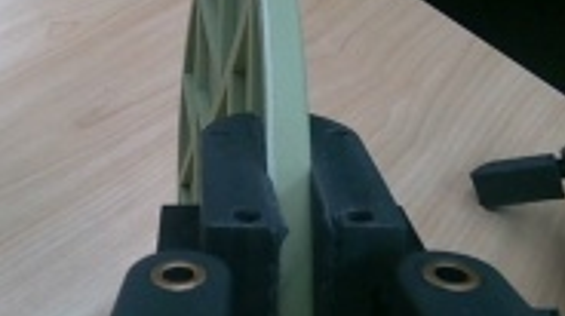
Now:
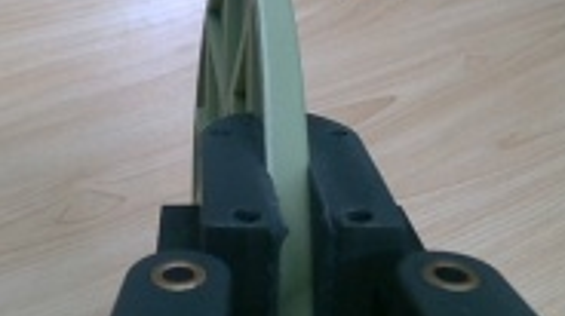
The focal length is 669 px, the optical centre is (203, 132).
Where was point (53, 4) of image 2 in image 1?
out of view
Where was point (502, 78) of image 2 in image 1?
[94, 43]
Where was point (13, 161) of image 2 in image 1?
out of view
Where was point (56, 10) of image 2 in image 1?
out of view
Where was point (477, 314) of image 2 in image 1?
on the gripper
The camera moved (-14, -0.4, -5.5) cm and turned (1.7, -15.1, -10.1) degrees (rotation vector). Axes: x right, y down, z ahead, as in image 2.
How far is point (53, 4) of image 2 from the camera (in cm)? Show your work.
Same point in image 1: out of view, so can't triangulate
Depth ≈ 37.6 cm
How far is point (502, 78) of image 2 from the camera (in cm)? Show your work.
Same point in image 1: (94, 43)
Lens distortion: small
Without the rotation = (94, 43) rotated by (-1.7, 15.1, 10.1) degrees = (286, 61)
Disparity in x = 286 - 502 = -216 px
Pixels from centre = 286 - 203 = 83 px
Depth = (focal length * move right - pixels from centre * move ahead) / disparity = (669 * (-14) - 83 * (-5.5)) / (-216) = (-9366 - (-456.5)) / (-216) = -8909.5 / (-216) = 41.2 cm
